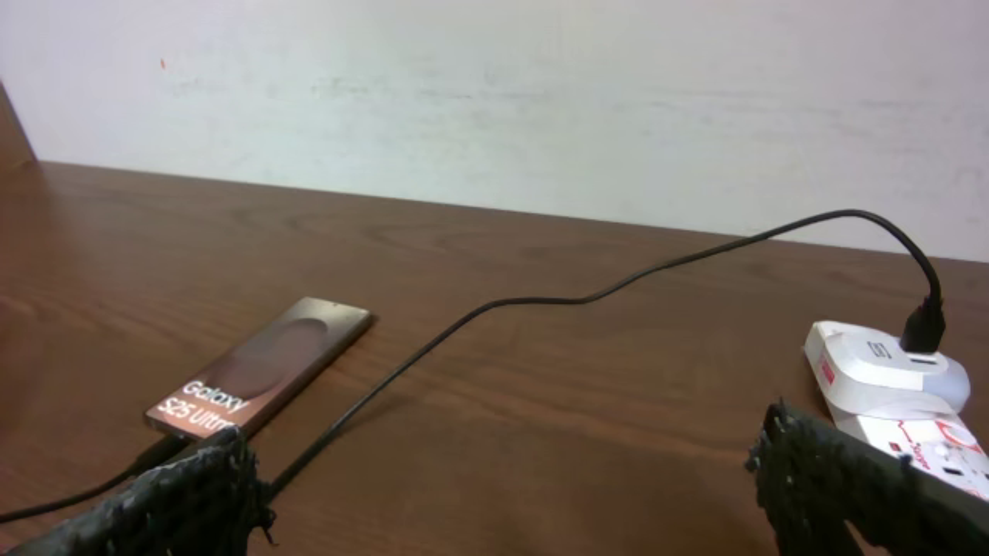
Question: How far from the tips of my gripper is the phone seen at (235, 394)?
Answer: 12.0 inches

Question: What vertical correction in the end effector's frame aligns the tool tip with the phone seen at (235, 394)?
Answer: down: 5.7 inches

